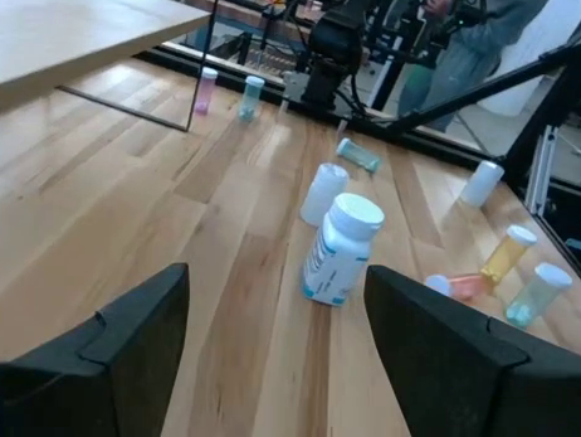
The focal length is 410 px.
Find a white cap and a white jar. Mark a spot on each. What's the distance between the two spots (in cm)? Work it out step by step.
White cap: at (355, 214), depth: about 29.9 cm
White jar: at (338, 256), depth: about 30.6 cm
Difference in the image plane: about 3.3 cm
Depth difference = 30.6 - 29.9 = 0.7 cm
Straight-line distance = sqrt(difference in the image plane^2 + depth difference^2) = sqrt(3.3^2 + 0.7^2) = 3.4 cm
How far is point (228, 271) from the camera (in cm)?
33.7
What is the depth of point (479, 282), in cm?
41.6
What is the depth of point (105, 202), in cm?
36.8
